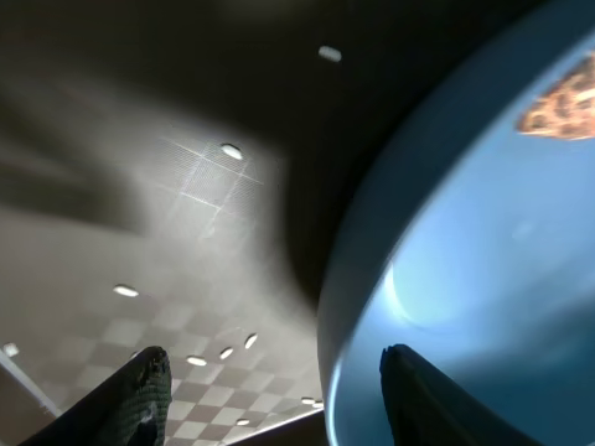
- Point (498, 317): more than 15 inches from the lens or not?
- no
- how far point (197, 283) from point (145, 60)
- A straight line from point (197, 283) to point (145, 60) would be 2.7 inches long.
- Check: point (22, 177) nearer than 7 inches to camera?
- yes
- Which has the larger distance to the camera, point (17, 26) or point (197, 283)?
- Between point (17, 26) and point (197, 283), the one lying at greater depth is point (197, 283).
